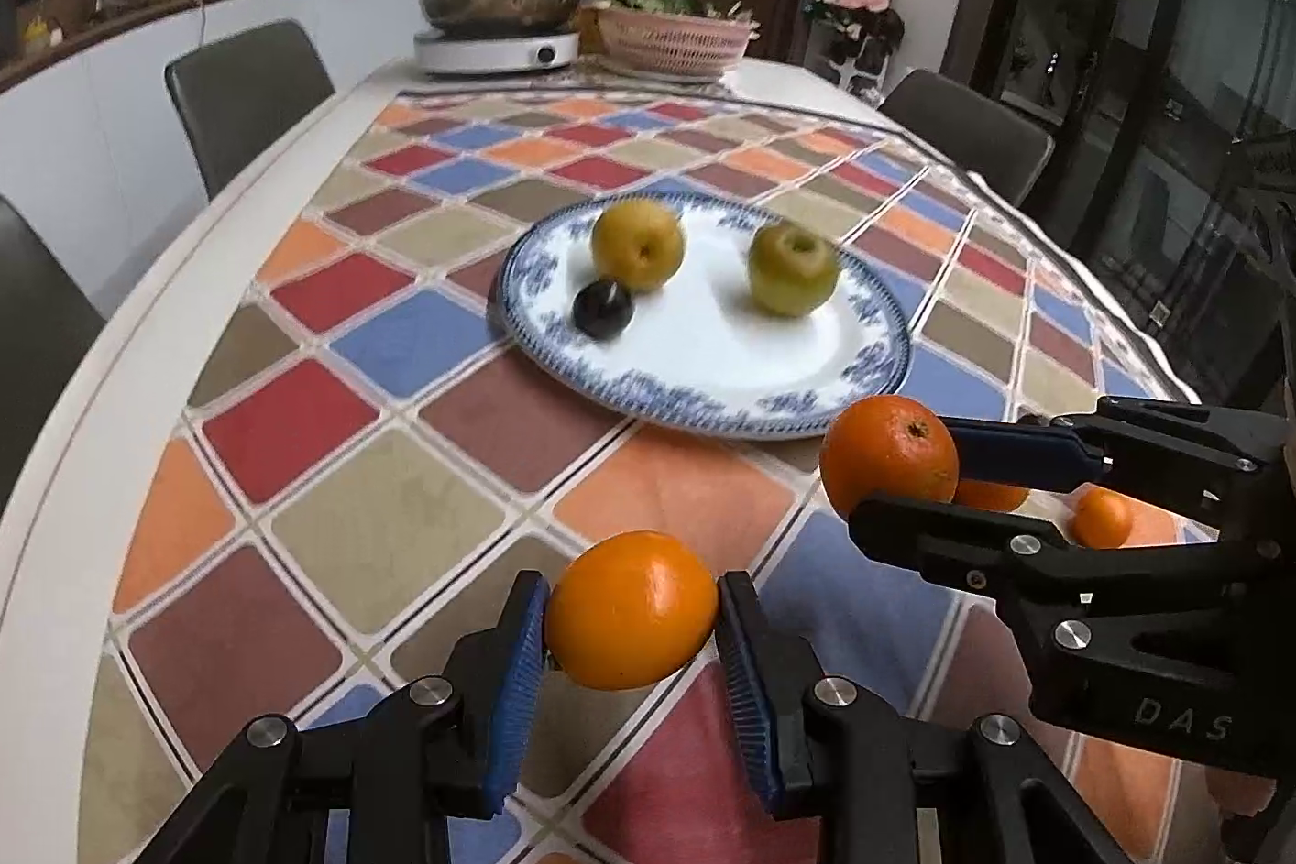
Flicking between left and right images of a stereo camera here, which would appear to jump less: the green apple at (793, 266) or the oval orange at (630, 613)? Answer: the green apple
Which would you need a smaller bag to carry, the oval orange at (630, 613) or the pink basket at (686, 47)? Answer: the oval orange
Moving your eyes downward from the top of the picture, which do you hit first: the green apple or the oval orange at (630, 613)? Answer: the green apple
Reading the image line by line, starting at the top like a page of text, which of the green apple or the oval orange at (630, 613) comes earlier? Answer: the green apple
